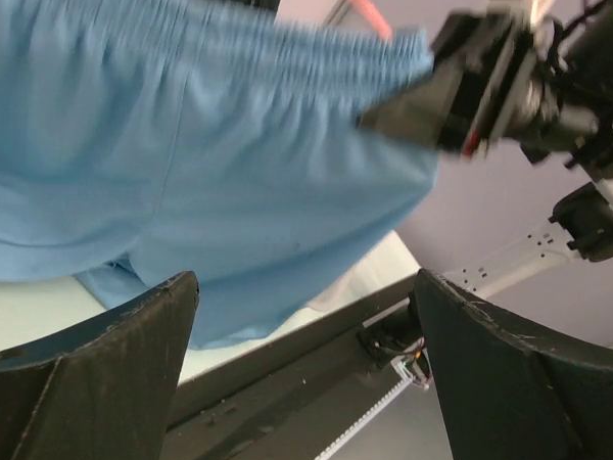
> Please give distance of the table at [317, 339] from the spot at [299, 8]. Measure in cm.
83.3 cm
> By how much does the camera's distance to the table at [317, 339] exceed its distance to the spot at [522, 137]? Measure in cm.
32.7 cm
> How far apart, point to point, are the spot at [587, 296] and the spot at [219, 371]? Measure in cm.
74.6 cm
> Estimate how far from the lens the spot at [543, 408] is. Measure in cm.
6.8 cm
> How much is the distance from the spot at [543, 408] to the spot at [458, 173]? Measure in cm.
94.3 cm
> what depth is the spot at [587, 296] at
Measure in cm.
80.0 cm
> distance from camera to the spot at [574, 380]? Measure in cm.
6.0 cm
